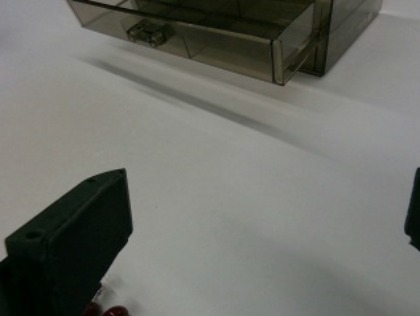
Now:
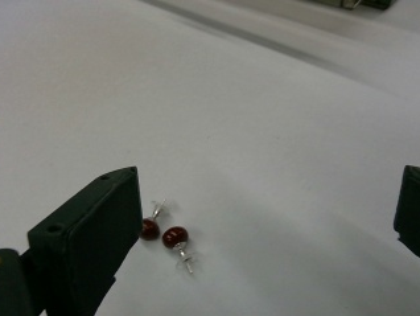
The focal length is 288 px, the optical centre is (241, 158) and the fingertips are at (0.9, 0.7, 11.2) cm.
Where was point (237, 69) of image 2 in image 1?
[187, 136]
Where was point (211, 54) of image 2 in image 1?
[164, 122]
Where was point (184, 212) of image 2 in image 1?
[128, 286]
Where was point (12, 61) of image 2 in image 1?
out of view
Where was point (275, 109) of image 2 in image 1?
[221, 175]
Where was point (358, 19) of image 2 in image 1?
[298, 85]
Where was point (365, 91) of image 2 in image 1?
[303, 155]
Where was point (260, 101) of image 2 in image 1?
[207, 168]
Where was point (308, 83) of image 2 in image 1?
[252, 149]
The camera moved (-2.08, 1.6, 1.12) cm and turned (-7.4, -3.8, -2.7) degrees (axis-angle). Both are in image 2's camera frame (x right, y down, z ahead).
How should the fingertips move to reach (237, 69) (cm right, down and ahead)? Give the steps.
Same point in image 1: (187, 136)
Lens distortion: small
Corrected for the turn = (187, 136) rotated by (7.4, 3.8, 2.7) degrees = (208, 96)
Disparity in x = 208 - 237 = -29 px
Pixels from centre = 208 - 241 = -33 px
Depth = (focal length · move right - pixels from centre · move ahead) / disparity = (288 · (-2.08) - (-33) · 1.12) / (-29) = (-599.04 - (-36.96)) / (-29) = -562.08 / (-29) = 19.4 cm
Right of the camera = (x - centre x) · depth / focal length = (237 - 241) · 19.4 / 288 = -0.3 cm
Down from the camera = (y - centre y) · depth / focal length = (69 - 158) · 19.4 / 288 = -6.0 cm
From the fingertips = (right, down, depth) - fingertips = (-0.3, -6.0, 19.4) - (0.9, 0.7, 11.2) = (-1.2, -6.7, 8.2) cm
Between the fingers? no
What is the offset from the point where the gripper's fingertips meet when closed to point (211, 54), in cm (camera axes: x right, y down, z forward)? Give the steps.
Same point in image 1: (164, 122)
Lens distortion: small
Corrected for the turn = (164, 122) rotated by (7.4, 3.8, 2.7) degrees = (185, 81)
Disparity in y = 81 - 54 = 27 px
Pixels from centre = 81 - 158 = -77 px
Depth = (focal length · move down - pixels from centre · move ahead) / disparity = (288 · 1.6 - (-77) · 1.12) / 27 = (460.8 - (-86.24)) / 27 = 547.04 / 27 = 20.3 cm
Right of the camera = (x - centre x) · depth / focal length = (211 - 241) · 20.3 / 288 = -2.1 cm
Down from the camera = (y - centre y) · depth / focal length = (54 - 158) · 20.3 / 288 = -7.3 cm
From the fingertips = (right, down, depth) - fingertips = (-2.1, -7.3, 20.3) - (0.9, 0.7, 11.2) = (-3.0, -8.0, 9.1) cm
Between the fingers? no
